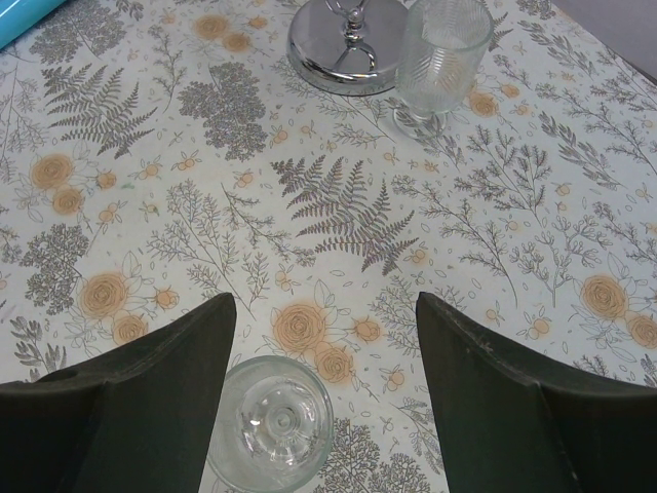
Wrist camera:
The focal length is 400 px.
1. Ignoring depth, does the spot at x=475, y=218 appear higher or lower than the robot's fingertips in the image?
higher
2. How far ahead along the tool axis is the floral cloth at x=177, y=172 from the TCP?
227 millimetres
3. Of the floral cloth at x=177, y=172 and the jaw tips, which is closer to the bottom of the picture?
the jaw tips
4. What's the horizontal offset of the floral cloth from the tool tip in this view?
147 millimetres to the left
